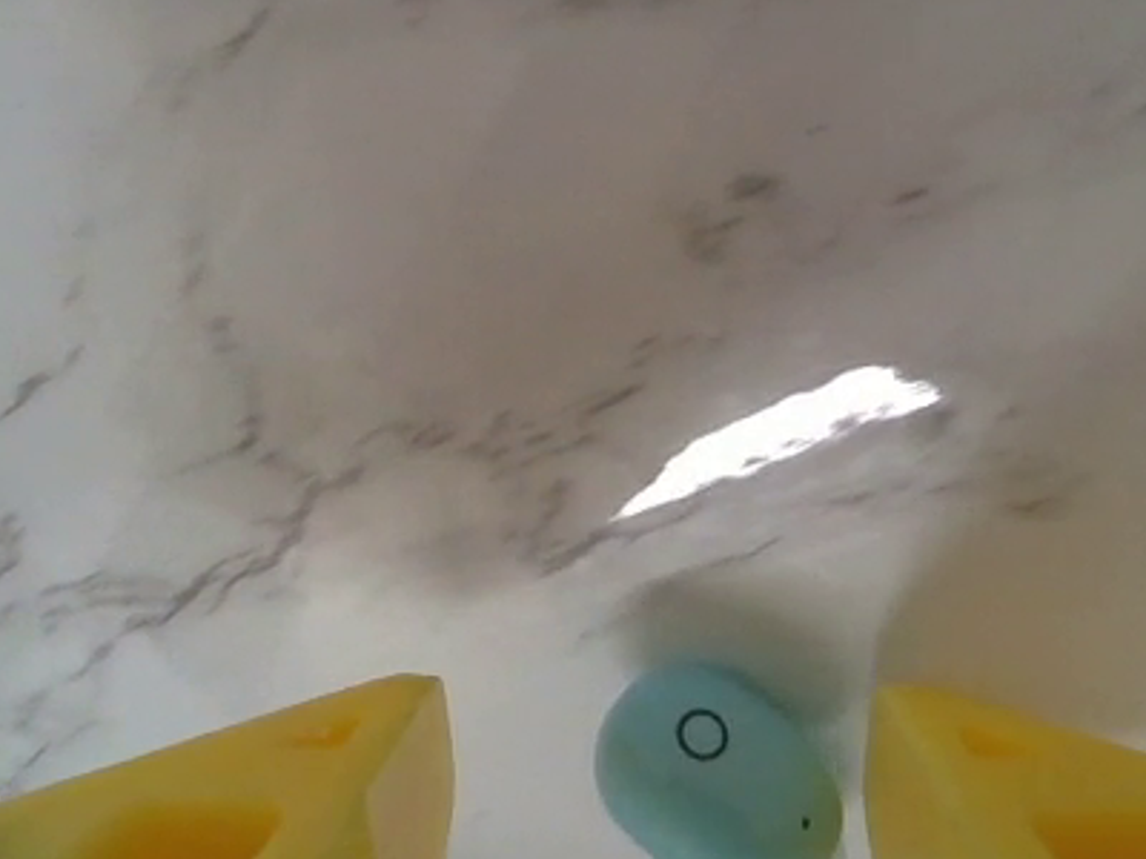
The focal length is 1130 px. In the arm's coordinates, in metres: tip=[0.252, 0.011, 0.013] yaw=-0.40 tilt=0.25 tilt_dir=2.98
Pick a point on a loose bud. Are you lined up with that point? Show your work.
Loose bud: at (720, 785)
Going straight down, the gripper lands at: (666, 703)
Gap right in the image ≈ 0.005 m
Gap up in the image ≈ -0.004 m
Image right, in the arm's axes = (cos(yaw), sin(yaw)) = (cos(-0.40), sin(-0.40)) = (0.921, -0.389)
Image up, in the arm's axes = (-sin(yaw), cos(yaw)) = (0.389, 0.921)
Move = gap right × image right + gap up × image up = 0.005 × (0.921, -0.389) + (-0.004) × (0.389, 0.921) = (0.003, -0.006) m
Target = tip + move = (0.252, 0.011) + (0.003, -0.006) = (0.255, 0.005) m
Distance to move = √(0.003² + (-0.006)²) = 0.007 m
Lined up (within 0.02 m)? 0.007 < 0.02, so yes
